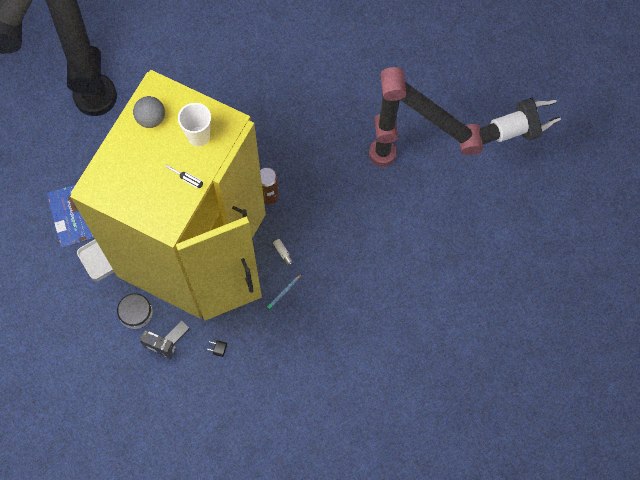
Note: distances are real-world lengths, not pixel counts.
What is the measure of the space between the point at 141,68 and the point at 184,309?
0.704m

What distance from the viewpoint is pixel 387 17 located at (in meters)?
2.968

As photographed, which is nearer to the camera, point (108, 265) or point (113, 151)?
point (113, 151)

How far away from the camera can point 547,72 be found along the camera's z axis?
2.913 m

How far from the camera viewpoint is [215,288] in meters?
2.475

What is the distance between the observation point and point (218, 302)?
8.471 ft

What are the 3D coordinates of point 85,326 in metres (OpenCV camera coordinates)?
(-0.589, 0.217, 2.669)

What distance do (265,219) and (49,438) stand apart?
30.15 inches

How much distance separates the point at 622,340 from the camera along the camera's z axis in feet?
8.739

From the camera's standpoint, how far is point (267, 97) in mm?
2884

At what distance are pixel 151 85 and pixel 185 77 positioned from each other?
2.086 feet

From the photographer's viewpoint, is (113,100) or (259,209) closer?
(259,209)

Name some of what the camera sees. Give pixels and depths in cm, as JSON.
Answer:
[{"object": "cup", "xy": [195, 123], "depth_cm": 222.7}, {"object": "block", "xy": [178, 332], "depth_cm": 265.0}]

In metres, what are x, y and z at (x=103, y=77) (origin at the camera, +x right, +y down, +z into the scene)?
(-0.583, -0.438, 2.863)

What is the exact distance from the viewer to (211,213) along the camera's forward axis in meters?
2.372

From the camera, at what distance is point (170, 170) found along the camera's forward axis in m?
2.212

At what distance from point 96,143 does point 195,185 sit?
747 mm

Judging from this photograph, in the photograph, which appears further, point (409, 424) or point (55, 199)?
point (55, 199)
